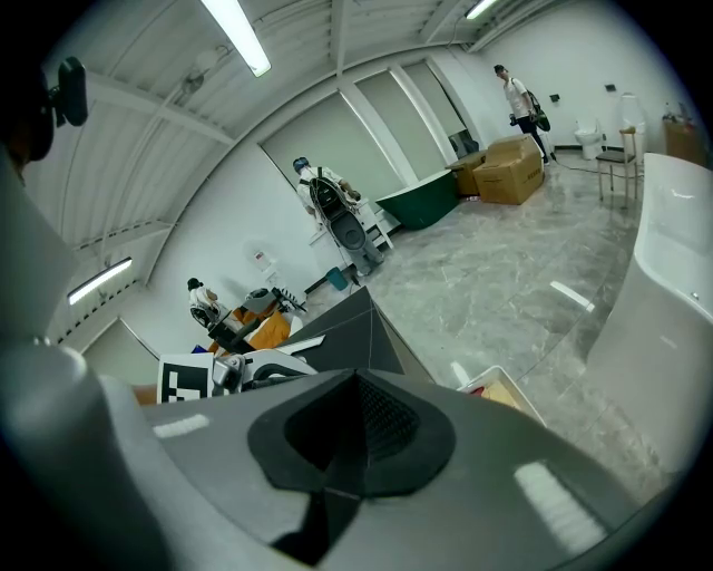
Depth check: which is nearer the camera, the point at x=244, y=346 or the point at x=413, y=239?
The point at x=244, y=346.
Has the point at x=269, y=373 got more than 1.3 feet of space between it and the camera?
No.
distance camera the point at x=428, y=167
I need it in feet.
About 8.0 feet.
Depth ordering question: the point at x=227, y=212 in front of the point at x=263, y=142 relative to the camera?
No.
